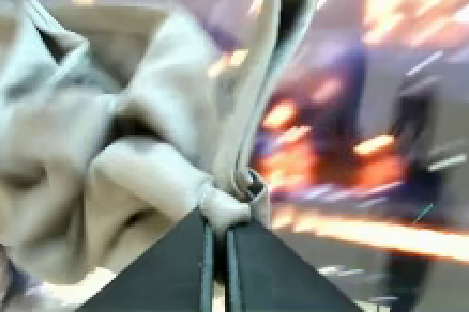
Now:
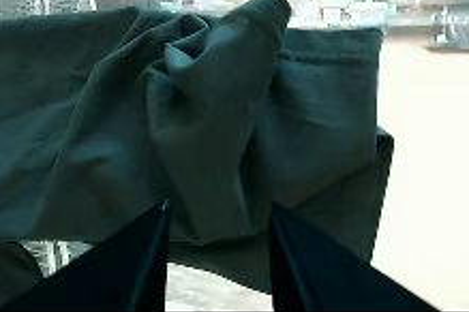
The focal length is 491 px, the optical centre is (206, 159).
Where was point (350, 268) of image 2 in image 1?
on the gripper
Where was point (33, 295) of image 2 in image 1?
on the gripper
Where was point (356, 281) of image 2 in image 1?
on the gripper
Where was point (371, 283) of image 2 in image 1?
on the gripper
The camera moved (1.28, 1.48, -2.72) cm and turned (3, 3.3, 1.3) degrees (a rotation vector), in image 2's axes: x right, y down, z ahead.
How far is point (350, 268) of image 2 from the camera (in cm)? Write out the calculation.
In image 1: it moves with the camera, so can't triangulate
Estimated depth ≈ 14.6 cm
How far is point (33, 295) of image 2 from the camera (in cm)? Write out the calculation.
In image 1: it moves with the camera, so can't triangulate
Estimated depth ≈ 12.8 cm
